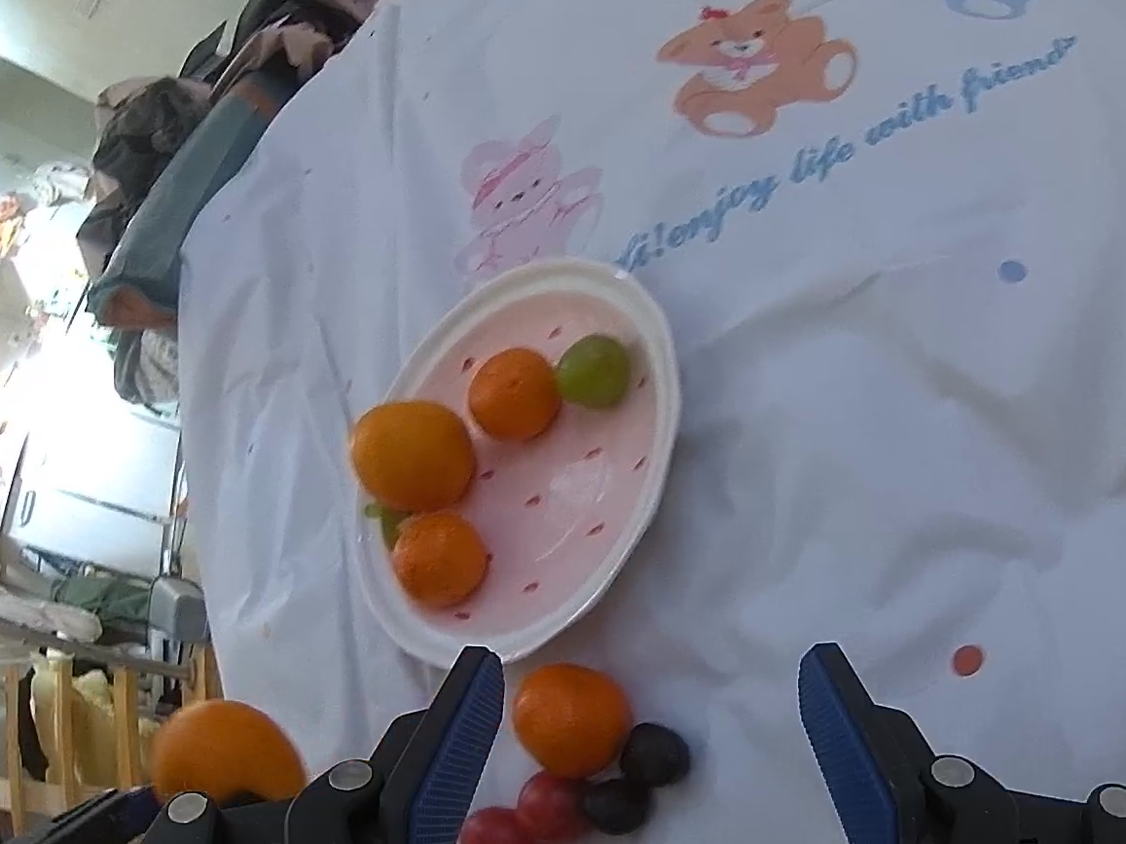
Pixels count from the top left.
Query: Is the green grape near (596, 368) narrow enough to fit between fingers that open to 5.3 cm?
Result: Yes
Query: Does the green grape need to move down or up in the image so that it reaches the plate near (563, 504)?
Result: down
